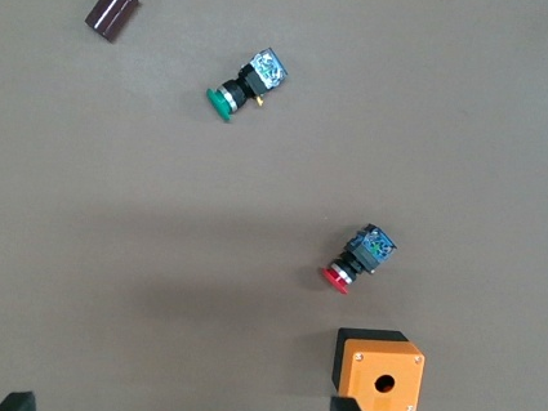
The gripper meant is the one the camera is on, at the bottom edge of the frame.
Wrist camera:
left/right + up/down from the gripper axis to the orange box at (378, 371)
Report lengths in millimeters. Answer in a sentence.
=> Aligning the claw with the orange box at (378, 371) in the gripper's frame takes 181 millimeters right and 137 millimeters down.
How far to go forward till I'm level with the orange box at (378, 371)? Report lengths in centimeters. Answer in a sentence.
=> For the fingertips to be even with the orange box at (378, 371), the arm must advance 34.6 centimeters.
